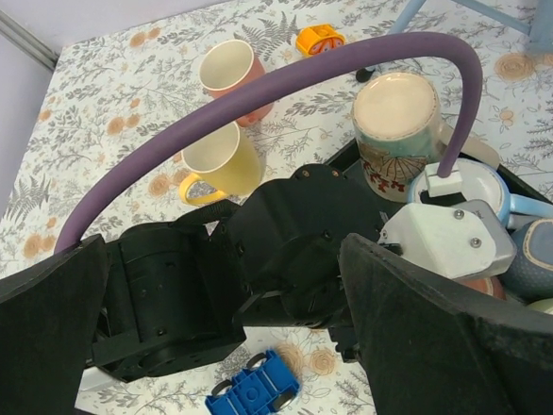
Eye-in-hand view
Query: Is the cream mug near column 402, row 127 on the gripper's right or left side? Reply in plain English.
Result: Hmm, right.
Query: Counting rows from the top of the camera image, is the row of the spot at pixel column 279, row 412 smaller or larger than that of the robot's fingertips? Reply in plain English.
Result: The row number is larger for the spot at pixel column 279, row 412.
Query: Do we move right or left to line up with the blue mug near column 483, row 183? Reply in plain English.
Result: Right!
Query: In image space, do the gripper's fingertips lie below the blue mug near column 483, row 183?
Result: Yes.
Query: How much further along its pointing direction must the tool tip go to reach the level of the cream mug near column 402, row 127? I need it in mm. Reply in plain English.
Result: 196mm or so.
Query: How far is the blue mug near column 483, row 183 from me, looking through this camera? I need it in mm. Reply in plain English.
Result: 354mm or so.
